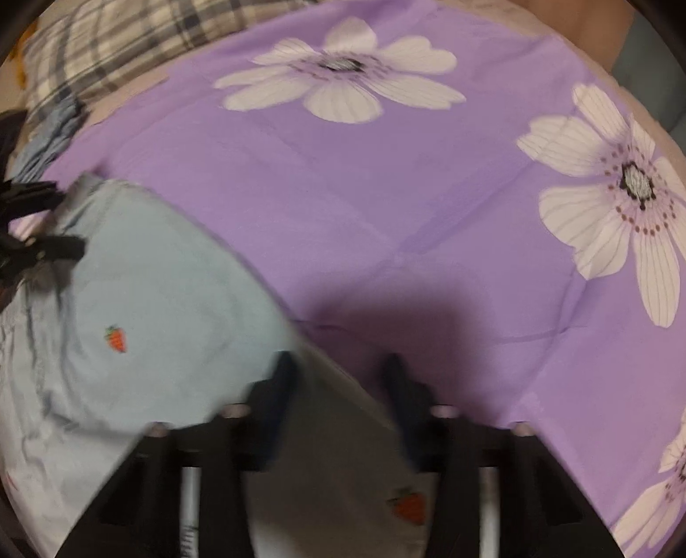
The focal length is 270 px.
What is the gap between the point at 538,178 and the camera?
16.3 centimetres

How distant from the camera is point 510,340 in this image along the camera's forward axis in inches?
4.53

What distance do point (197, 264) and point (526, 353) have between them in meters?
0.170

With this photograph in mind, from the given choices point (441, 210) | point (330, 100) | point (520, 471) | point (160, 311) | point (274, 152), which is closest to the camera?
point (520, 471)

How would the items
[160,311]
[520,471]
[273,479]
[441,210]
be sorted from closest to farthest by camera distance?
[520,471] → [273,479] → [160,311] → [441,210]

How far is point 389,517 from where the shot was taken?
80mm

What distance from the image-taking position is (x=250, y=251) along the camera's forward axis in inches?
5.37

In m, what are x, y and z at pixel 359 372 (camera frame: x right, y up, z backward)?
(0.007, -0.040, -0.111)

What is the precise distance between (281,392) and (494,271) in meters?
0.121

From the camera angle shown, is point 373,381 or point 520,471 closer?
point 520,471

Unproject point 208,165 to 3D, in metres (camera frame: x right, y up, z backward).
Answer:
(-0.096, 0.083, -0.167)

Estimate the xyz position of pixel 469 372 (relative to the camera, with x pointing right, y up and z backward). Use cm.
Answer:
(5.8, -4.2, -10.9)

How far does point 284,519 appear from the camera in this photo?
0.081 meters

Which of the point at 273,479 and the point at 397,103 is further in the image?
the point at 397,103

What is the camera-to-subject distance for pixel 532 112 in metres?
0.178

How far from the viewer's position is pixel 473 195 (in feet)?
0.509

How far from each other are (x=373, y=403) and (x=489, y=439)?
4.9cm

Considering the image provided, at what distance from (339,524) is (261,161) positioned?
0.683ft

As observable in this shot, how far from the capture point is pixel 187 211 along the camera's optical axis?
0.488 feet

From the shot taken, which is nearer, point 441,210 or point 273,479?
point 273,479

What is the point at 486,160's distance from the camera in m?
0.171

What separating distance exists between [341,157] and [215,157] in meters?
0.093

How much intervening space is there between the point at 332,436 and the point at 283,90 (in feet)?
0.893
